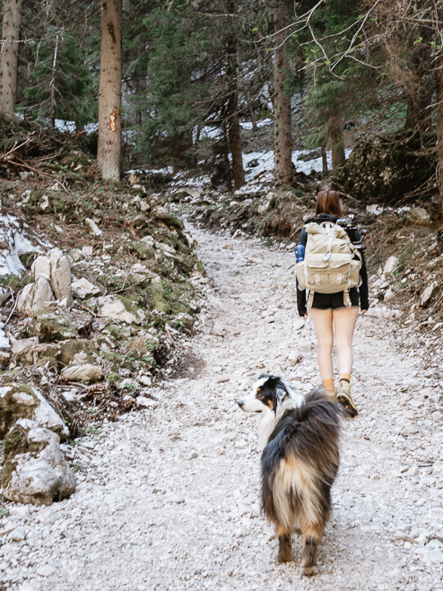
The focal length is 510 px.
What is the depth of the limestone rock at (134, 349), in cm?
644.5
